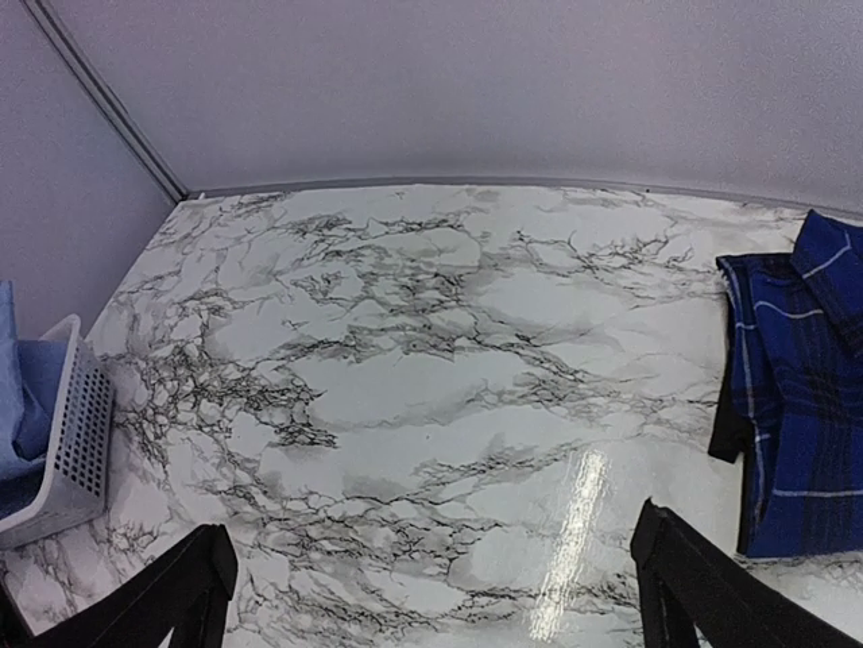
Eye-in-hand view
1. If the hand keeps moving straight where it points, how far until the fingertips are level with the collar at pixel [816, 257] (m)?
0.18 meters
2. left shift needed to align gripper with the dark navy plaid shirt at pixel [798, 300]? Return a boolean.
false
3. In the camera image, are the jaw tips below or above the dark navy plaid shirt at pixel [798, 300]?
below
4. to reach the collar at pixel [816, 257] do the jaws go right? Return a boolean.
true
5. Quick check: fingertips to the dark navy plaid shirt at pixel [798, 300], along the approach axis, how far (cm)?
16 centimeters
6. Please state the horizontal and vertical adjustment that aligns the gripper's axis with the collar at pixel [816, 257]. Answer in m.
0.28 meters right, 0.02 meters up
